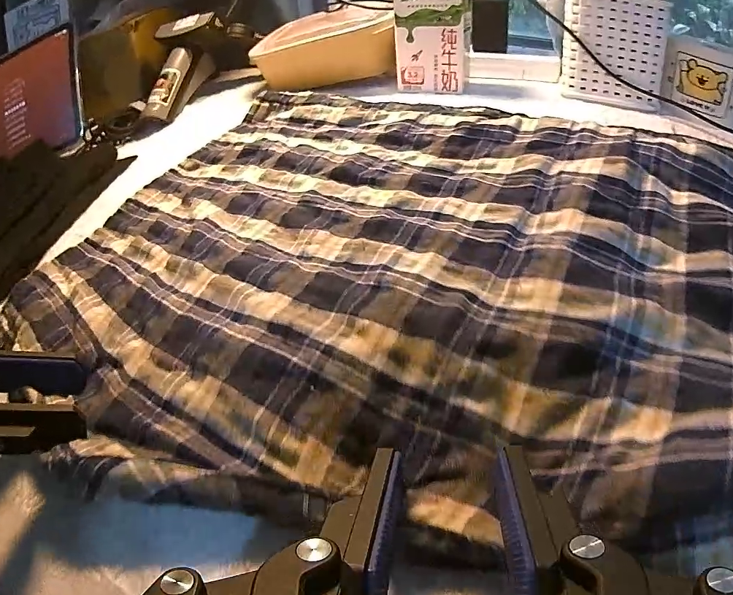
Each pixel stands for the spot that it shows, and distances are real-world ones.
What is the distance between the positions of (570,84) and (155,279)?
37.4 cm

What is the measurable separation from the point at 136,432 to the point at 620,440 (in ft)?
0.514

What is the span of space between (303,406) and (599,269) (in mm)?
114

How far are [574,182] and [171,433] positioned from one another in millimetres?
195

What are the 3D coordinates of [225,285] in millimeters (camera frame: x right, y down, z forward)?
(-61, -6, 187)

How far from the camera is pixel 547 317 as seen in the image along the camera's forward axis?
0.138 meters

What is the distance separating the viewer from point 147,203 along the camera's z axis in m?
0.278

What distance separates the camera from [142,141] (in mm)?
415

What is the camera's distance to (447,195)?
20.9 cm

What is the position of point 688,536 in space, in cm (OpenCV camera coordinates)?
(8.1, 6.1, 8.1)

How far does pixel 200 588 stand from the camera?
0.065 meters

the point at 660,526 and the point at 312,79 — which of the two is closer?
the point at 660,526

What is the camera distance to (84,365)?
0.174 m

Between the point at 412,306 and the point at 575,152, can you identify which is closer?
the point at 412,306

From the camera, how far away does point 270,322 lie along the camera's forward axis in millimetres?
162

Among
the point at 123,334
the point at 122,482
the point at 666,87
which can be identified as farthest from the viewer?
the point at 666,87

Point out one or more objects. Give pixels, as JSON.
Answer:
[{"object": "tablet", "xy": [11, 114]}]

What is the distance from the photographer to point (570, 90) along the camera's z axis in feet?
1.175
